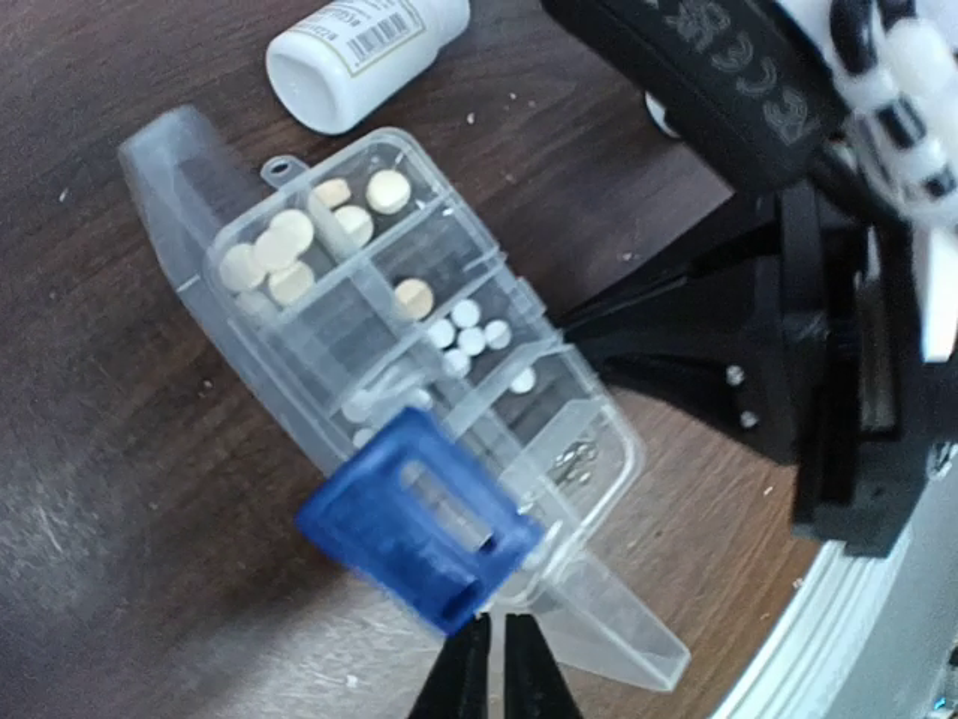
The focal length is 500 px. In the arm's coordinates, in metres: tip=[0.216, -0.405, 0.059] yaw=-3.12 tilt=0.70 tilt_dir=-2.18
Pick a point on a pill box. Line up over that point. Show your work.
Pill box: at (574, 465)
Where the gripper would land: (422, 575)
Offset right in the image ≈ 0.045 m
Offset up in the image ≈ 0.032 m
Image right, in the arm's axes = (cos(yaw), sin(yaw)) = (cos(-3.12), sin(-3.12)) = (-1.000, -0.022)
Image up, in the arm's axes = (-sin(yaw), cos(yaw)) = (0.022, -1.000)
Move = offset right * image right + offset up * image up = 0.045 * (-1.000, -0.022) + 0.032 * (0.022, -1.000) = (-0.044, -0.033) m
New position = tip + move = (0.216, -0.405) + (-0.044, -0.033) = (0.172, -0.438) m
Distance to move = sqrt((-0.044)^2 + (-0.033)^2) = 0.055 m
Lined up before the move (within 0.02 m)? 0.055 >= 0.02, so no
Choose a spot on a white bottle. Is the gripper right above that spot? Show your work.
White bottle: at (337, 63)
Where the gripper would land: (422, 575)
Offset right in the image ≈ -0.039 m
Offset up in the image ≈ 0.129 m
Image right, in the arm's axes = (cos(yaw), sin(yaw)) = (cos(-3.12), sin(-3.12)) = (-1.000, -0.022)
Image up, in the arm's axes = (-sin(yaw), cos(yaw)) = (0.022, -1.000)
Move = offset right * image right + offset up * image up = -0.039 * (-1.000, -0.022) + 0.129 * (0.022, -1.000) = (0.042, -0.128) m
New position = tip + move = (0.216, -0.405) + (0.042, -0.128) = (0.258, -0.533) m
Distance to move = sqrt(0.042^2 + (-0.128)^2) = 0.135 m
Lined up (within 0.02 m)? 0.135 >= 0.02, so no
